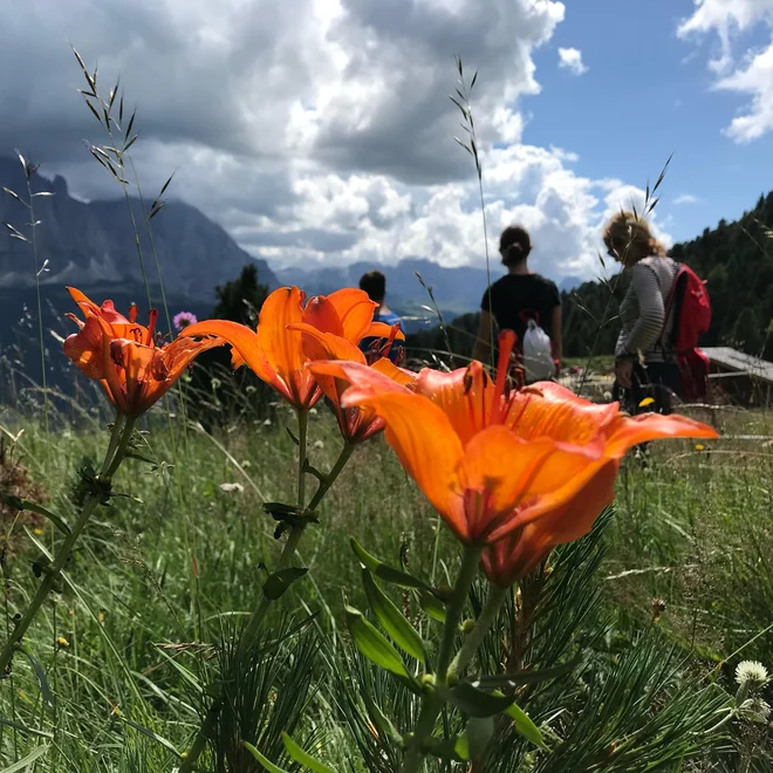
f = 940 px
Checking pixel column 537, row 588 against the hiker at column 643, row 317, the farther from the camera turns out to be the hiker at column 643, row 317.
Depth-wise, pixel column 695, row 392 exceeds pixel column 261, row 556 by 3 ft.
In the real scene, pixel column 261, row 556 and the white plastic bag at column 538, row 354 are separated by 4 ft, point to point.
